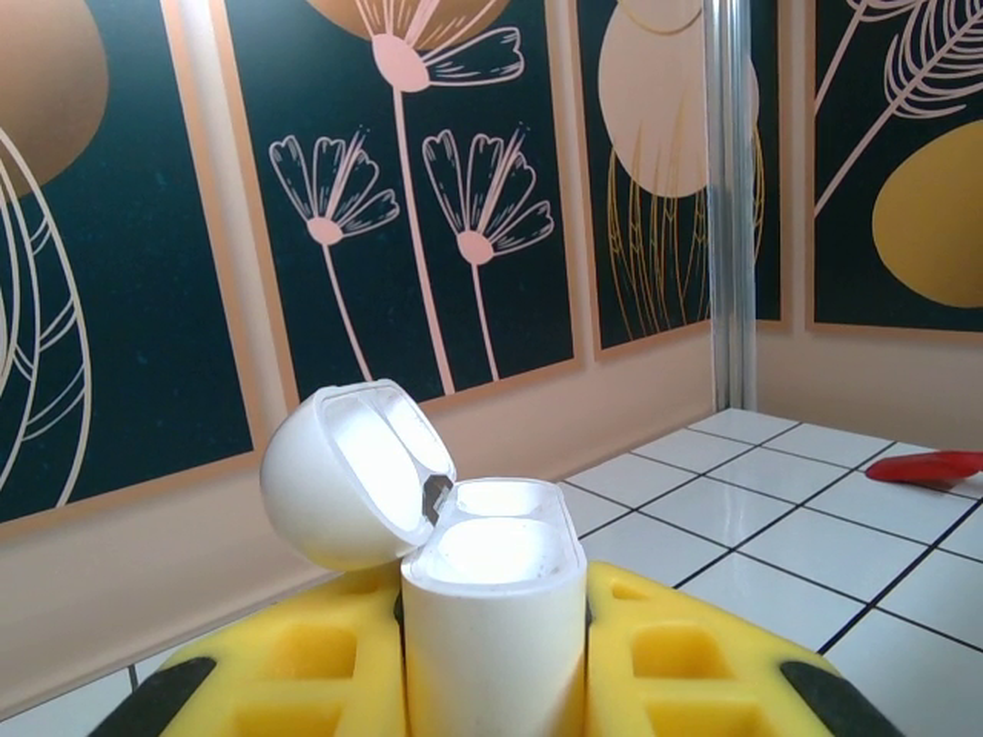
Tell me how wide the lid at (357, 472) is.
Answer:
Something like 25 mm.
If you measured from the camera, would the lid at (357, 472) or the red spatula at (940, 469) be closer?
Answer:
Looks like the lid.
